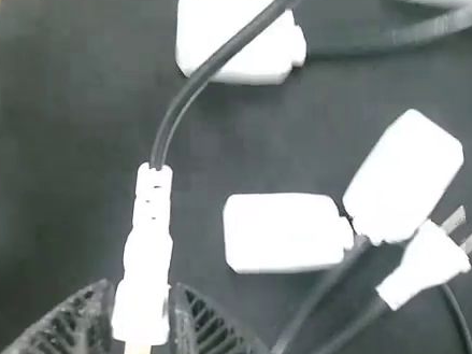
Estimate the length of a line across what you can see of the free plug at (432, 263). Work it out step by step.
Real size ≈ 2.5 cm
Edges: (411, 242), (449, 280)
Apparent size = √((449 − 411)² + (280 − 242)²) = 54 px
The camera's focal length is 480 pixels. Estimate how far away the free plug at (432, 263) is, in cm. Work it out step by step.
Depth = focal length × real size / apparent size = 480 × 2.5 / 54 = 22.2 cm
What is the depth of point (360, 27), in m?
0.23
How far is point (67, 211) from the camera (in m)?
0.23
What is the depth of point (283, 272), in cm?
23.1
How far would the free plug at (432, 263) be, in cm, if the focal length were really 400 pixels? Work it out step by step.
Depth = focal length × real size / apparent size = 400 × 2.5 / 54 = 18.5 cm
